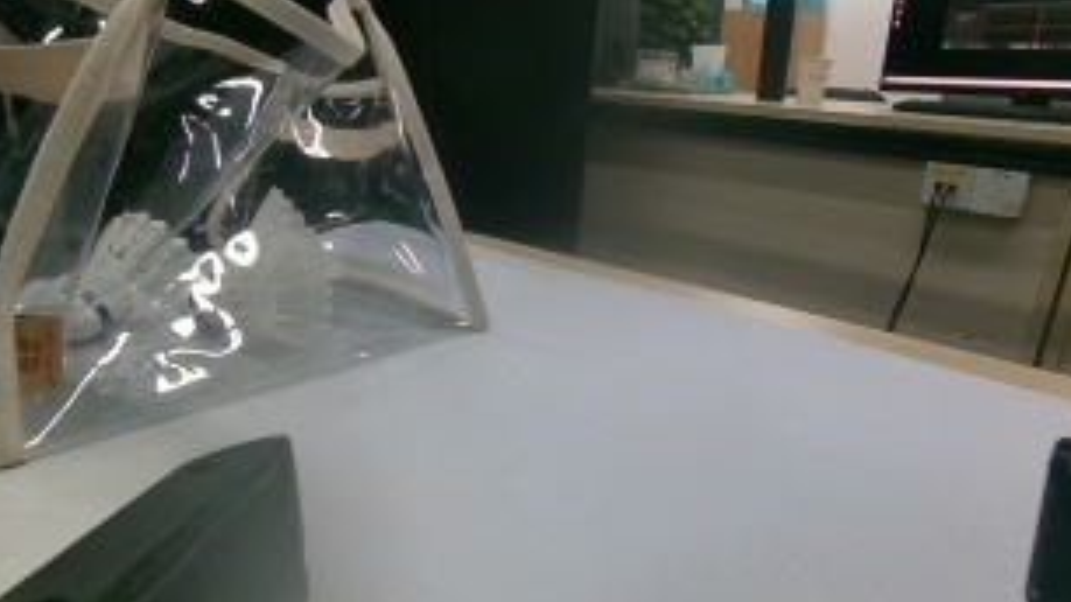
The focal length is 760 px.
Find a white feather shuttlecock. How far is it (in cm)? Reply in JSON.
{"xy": [267, 299], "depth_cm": 37.9}
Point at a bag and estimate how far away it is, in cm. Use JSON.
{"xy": [187, 124], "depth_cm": 32.3}
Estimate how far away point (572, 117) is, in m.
1.184
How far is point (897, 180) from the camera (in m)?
1.303
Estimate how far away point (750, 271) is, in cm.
152.3
